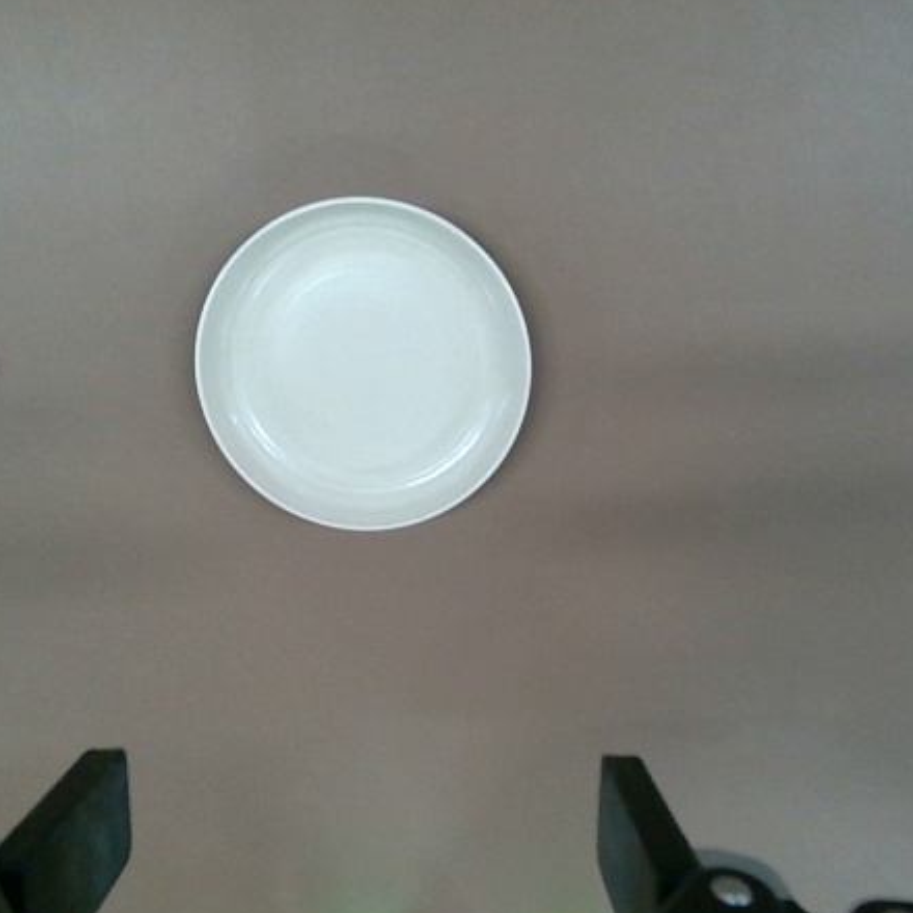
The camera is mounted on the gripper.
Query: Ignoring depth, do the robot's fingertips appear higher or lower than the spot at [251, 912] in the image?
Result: higher
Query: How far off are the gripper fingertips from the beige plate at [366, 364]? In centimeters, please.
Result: approx 35.2 cm
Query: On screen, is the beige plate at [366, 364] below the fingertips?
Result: no
